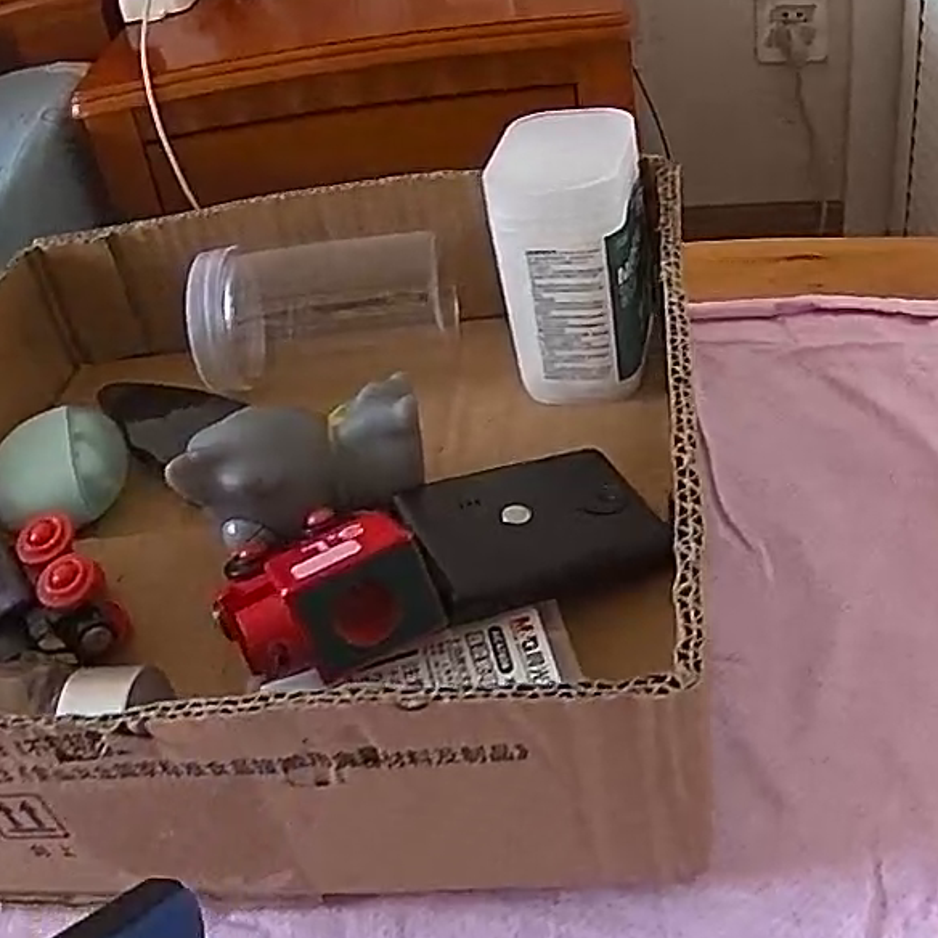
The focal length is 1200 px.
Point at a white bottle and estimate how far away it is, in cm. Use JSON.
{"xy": [574, 241], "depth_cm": 35.4}
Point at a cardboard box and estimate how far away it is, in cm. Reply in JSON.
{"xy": [235, 792], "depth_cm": 25.4}
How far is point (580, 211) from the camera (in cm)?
34.9
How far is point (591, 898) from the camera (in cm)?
29.1
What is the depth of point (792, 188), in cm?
140.9
